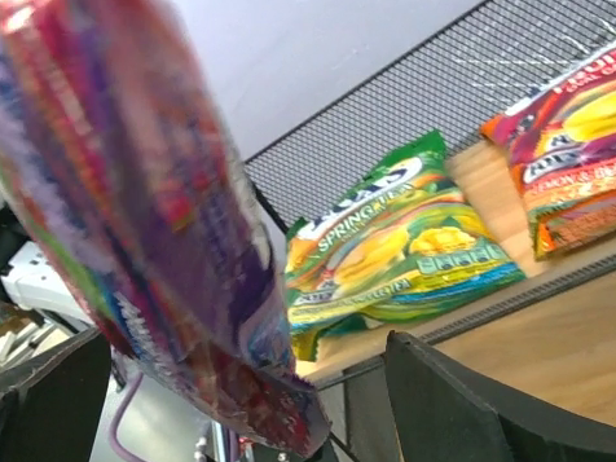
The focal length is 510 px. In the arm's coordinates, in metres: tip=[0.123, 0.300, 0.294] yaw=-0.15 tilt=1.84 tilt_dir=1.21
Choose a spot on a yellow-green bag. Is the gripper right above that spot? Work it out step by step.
Yellow-green bag: at (407, 237)
Going straight down, the gripper lands: below the picture
Error right in the picture ≈ 0.052 m
Error up in the picture ≈ 0.128 m
Picture right, in the arm's axes = (cos(yaw), sin(yaw)) = (cos(-0.15), sin(-0.15)) = (0.989, -0.149)
Picture up, in the arm's axes = (-sin(yaw), cos(yaw)) = (0.149, 0.989)
Move = error right · picture right + error up · picture up = 0.052 · (0.989, -0.149) + 0.128 · (0.149, 0.989) = (0.070, 0.119) m
New position = tip + move = (0.123, 0.300) + (0.070, 0.119) = (0.193, 0.419) m
Distance to move = √(0.070² + 0.119²) = 0.138 m
Lined up (within 0.02 m)? 0.138 ≥ 0.02, so no
